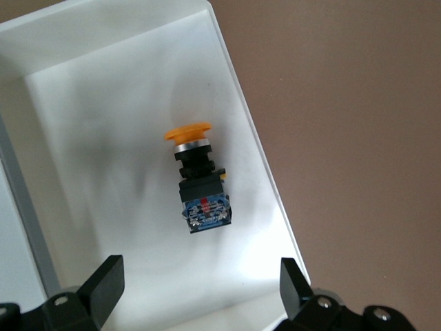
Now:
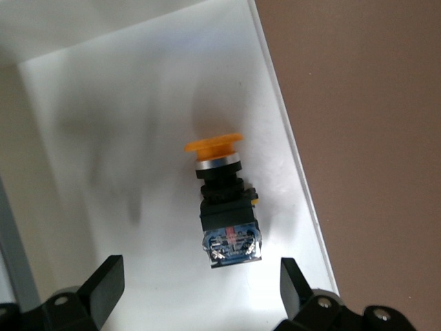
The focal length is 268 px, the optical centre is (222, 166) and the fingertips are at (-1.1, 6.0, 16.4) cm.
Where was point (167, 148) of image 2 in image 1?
[151, 139]
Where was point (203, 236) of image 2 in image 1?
[182, 207]
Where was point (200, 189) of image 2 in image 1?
[179, 170]
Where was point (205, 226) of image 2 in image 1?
[183, 198]
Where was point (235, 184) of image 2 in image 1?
[206, 163]
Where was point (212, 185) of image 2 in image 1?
[187, 164]
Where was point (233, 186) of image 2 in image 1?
[205, 164]
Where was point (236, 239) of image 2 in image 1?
[209, 208]
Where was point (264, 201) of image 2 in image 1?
[233, 179]
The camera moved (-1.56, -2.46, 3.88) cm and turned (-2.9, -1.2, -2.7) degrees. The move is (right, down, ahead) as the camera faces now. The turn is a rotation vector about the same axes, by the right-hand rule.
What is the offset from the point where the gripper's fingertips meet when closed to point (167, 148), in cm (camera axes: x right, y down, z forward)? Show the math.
Same point in image 1: (151, 139)
Lens distortion: small
Without the rotation = (151, 139) rotated by (2.9, 1.2, 2.7) degrees = (158, 122)
Disparity in y = 122 - 148 = -26 px
Pixels from centre = 122 - 166 = -44 px
Depth = (focal length × move down - pixels from centre × move ahead) / disparity = (268 × (-2.46) - (-44) × 3.88) / (-26) = (-659.28 - (-170.72)) / (-26) = -488.56 / (-26) = 18.8 cm
Right of the camera = (x - centre x) × depth / focal length = (167 - 222) × 18.8 / 268 = -3.9 cm
Down from the camera = (y - centre y) × depth / focal length = (148 - 166) × 18.8 / 268 = -1.3 cm
Offset = (right, down, depth) - fingertips = (-3.9, -1.3, 18.8) - (-1.1, 6.0, 16.4) = (-2.8, -7.3, 2.4) cm
Is that point where the fingertips would close? no
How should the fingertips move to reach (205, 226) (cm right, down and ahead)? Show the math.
Same point in image 1: (183, 198)
Lens distortion: small
Without the rotation = (183, 198) rotated by (2.9, 1.2, 2.7) degrees = (188, 183)
Disparity in y = 183 - 226 = -43 px
Pixels from centre = 183 - 166 = 17 px
Depth = (focal length × move down - pixels from centre × move ahead) / disparity = (268 × (-2.46) - 17 × 3.88) / (-43) = (-659.28 - 65.96) / (-43) = -725.24 / (-43) = 16.9 cm
Right of the camera = (x - centre x) × depth / focal length = (205 - 222) × 16.9 / 268 = -1.1 cm
Down from the camera = (y - centre y) × depth / focal length = (226 - 166) × 16.9 / 268 = 3.8 cm
Offset = (right, down, depth) - fingertips = (-1.1, 3.8, 16.9) - (-1.1, 6.0, 16.4) = (0.0, -2.2, 0.5) cm
Is that point where the fingertips would close? no
